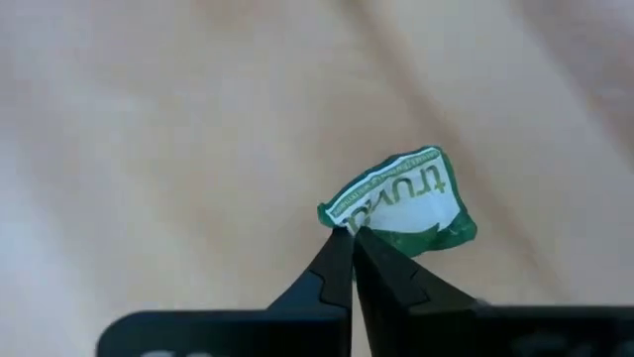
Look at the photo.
Operator: Could you check if point x=493, y=164 is closer to the camera than 200 mm? Yes or no?
Robot: yes
Operator: Can you tell how far point x=383, y=339 is from the camera (mm)?
Robot: Point x=383, y=339 sits about 72 mm away.
Operator: What's the distance from my viewpoint to point x=134, y=135 (mm)?
Robot: It's 152 mm away.
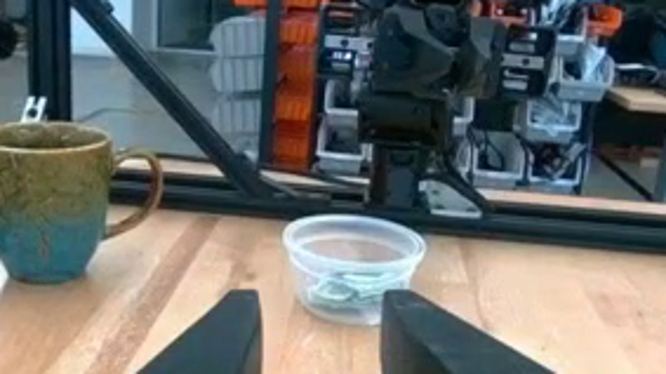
Operator: Could you check if point x=476, y=297 is closer to the camera than 1000 mm? Yes or no?
Robot: yes
Operator: Can you tell how far point x=340, y=144 is from the camera (mm)?
Robot: Point x=340, y=144 sits about 2456 mm away.
Operator: What's the distance from my viewpoint to point x=605, y=92 (mm)?
Robot: It's 2193 mm away.
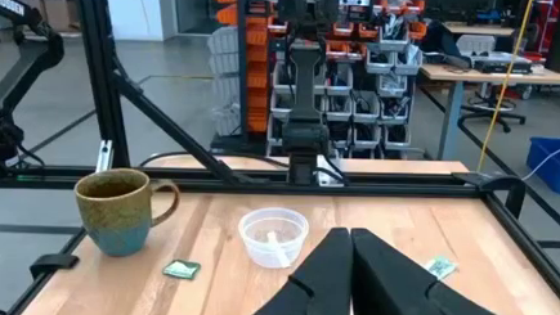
Operator: Could you check if point x=269, y=13 is closer to the camera than 6000 mm? Yes or no?
Robot: yes
Operator: Can you tell how far point x=518, y=126 is from the camera (mm)?
Robot: Point x=518, y=126 sits about 3389 mm away.
Operator: What's the distance from my viewpoint to point x=547, y=134 (mm)?
Robot: It's 3150 mm away.
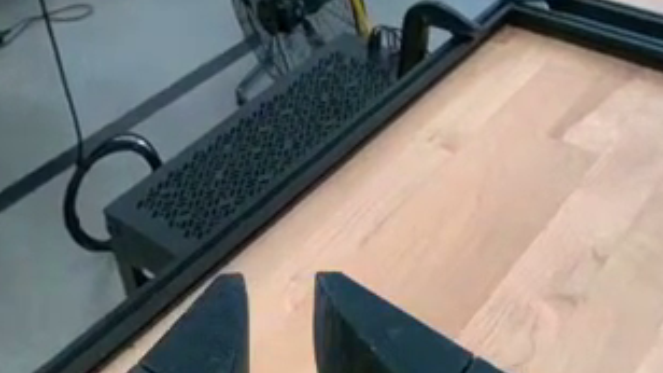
Operator: Could you check if point x=95, y=341 is closer to the camera than 200 mm? Yes or no?
Robot: no
Operator: Can you tell how far point x=599, y=72 is from the camera (mm)?
Robot: Point x=599, y=72 sits about 718 mm away.
Operator: What's the distance from my viewpoint to point x=48, y=190 (mm)?
Robot: It's 1832 mm away.
